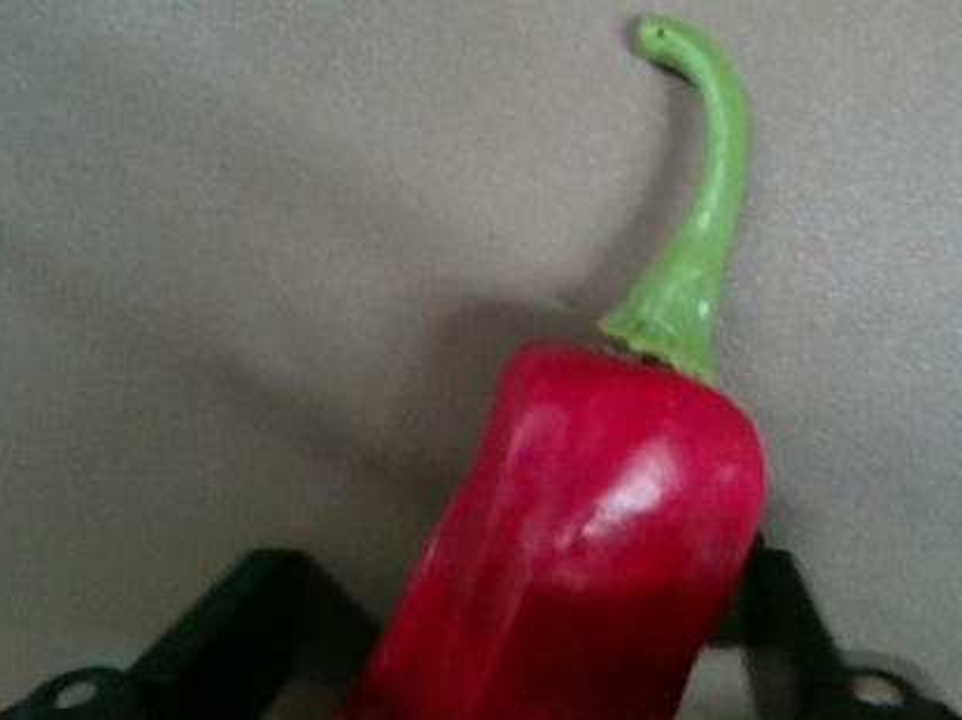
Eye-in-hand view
Give the lateral move that would center the gripper on the red chili pepper seen at 571,588. Measure in cm. Round it. -> right by 1 cm
In the wrist image, what vertical offset does the red chili pepper seen at 571,588 have from the end effector's pointing axis? Measure in cm. Round it. -> up by 3 cm
